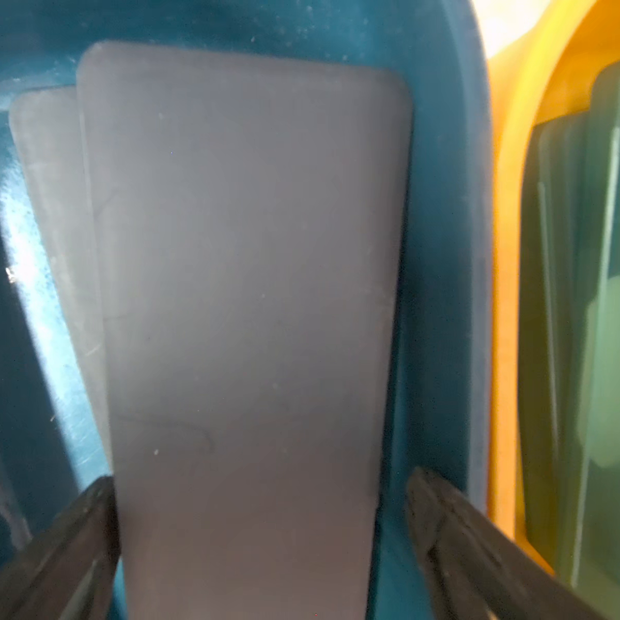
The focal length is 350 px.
Operator: What three-part shift, in the hand's frame, reaches the yellow tub at 557,46?
Robot: 5.6 centimetres right, 9.9 centimetres up and 1.8 centimetres forward.
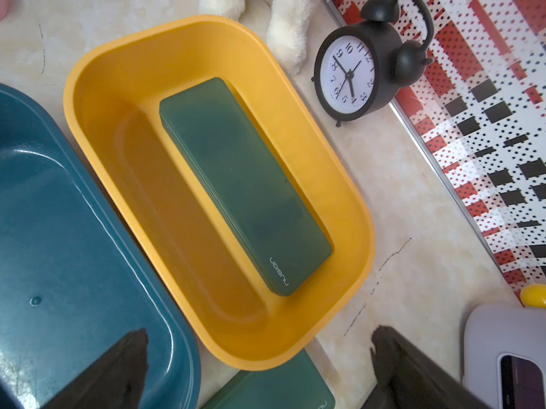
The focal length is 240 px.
Operator: What three-part shift, in the hand's frame, reaches the green case at 208,126?
Robot: 4.7 centimetres left, 5.4 centimetres up and 17.0 centimetres forward.
